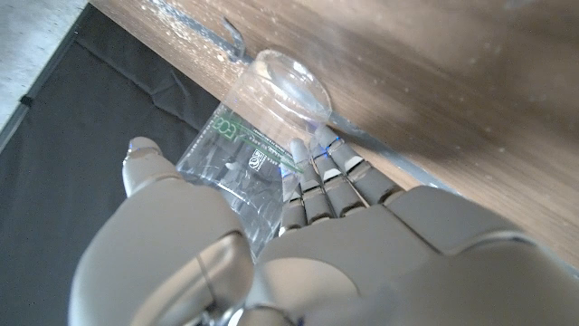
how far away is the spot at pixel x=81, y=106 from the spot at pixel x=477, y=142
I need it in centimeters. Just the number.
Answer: 84.8
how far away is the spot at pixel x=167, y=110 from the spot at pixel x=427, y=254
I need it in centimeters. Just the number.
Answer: 60.3
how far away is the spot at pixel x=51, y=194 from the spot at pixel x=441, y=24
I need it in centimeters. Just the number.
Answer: 81.8
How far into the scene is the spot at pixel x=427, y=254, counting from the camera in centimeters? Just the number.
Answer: 5.2
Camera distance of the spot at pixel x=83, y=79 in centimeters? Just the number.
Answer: 60.6
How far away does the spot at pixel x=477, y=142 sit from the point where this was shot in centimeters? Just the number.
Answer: 6.3
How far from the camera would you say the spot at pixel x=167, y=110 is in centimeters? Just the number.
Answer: 52.4
